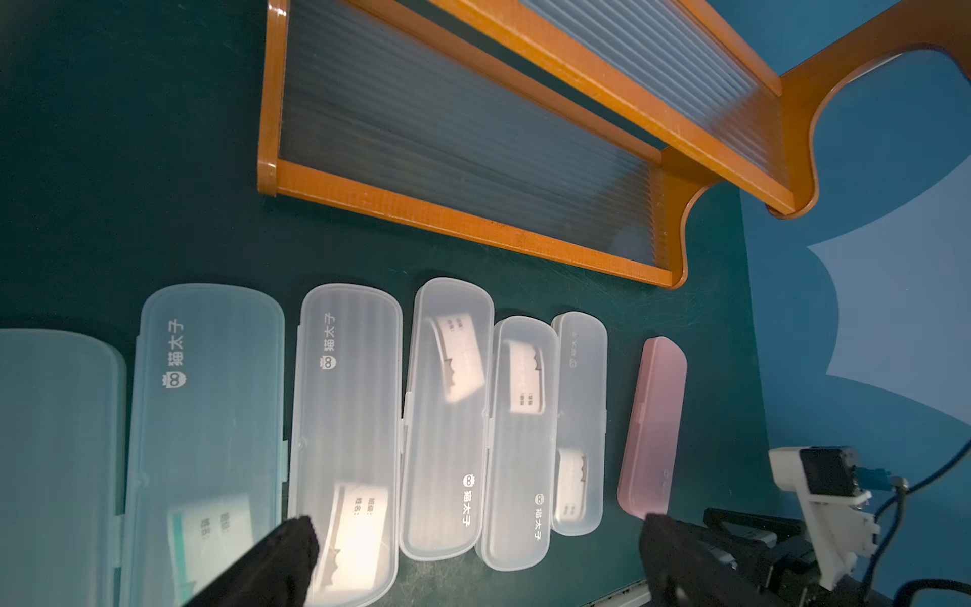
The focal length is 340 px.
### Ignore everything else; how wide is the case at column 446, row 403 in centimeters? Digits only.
7.3

